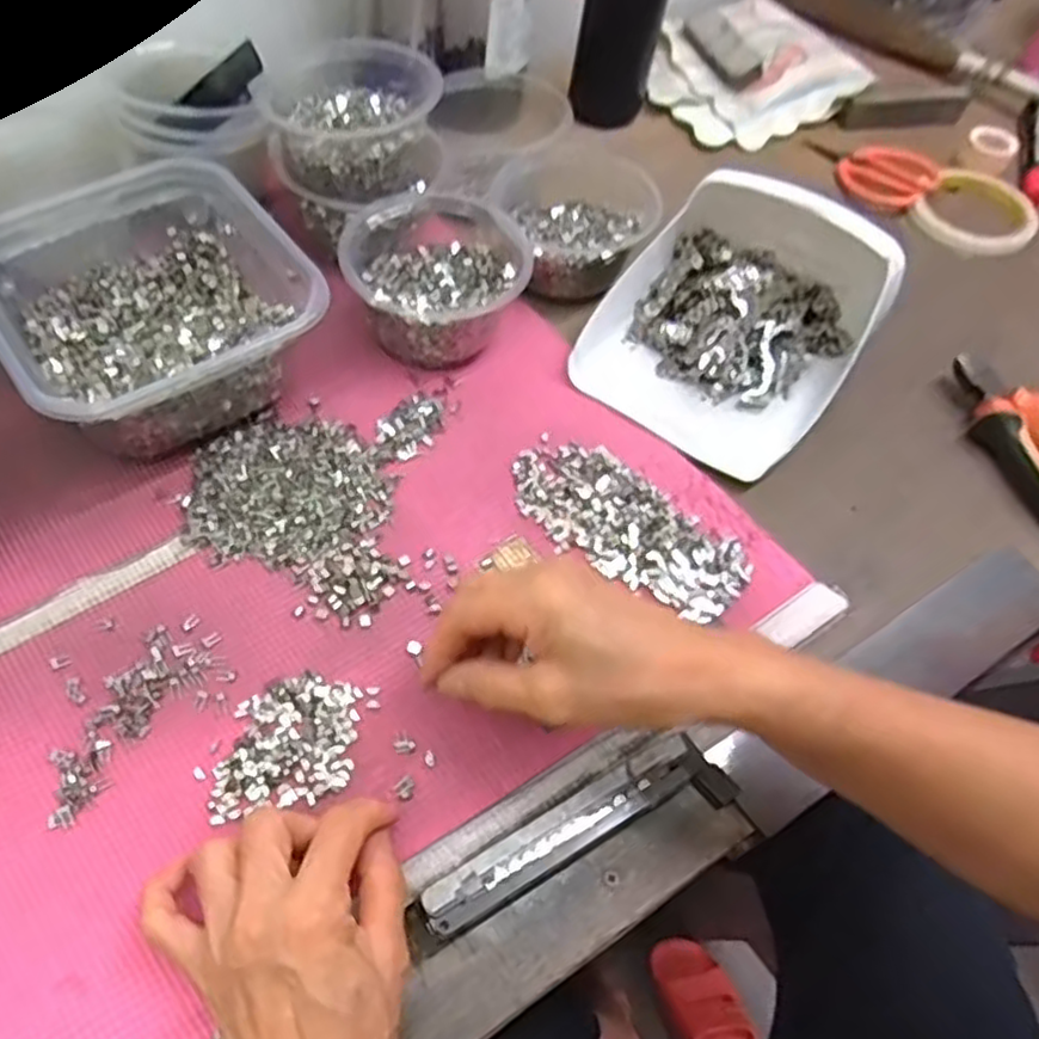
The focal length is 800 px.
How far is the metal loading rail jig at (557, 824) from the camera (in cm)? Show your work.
Edge pixels: (419, 917), (722, 771)
Actual size: about 15.5 cm
Size in pixels = sqrt((722 - 419)^2 + (917 - 771)^2) = 336 px
Depth = focal length * actual size / size in pixels = 800 * 15.5 / 336 = 36.9 cm
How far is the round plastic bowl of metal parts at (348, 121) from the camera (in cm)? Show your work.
Edge pixels: (253, 96), (441, 96)
Actual size: about 12.4 cm
Size in pixels = 441 - 253 = 188 px
Depth = focal length * actual size / size in pixels = 800 * 12.4 / 188 = 52.8 cm
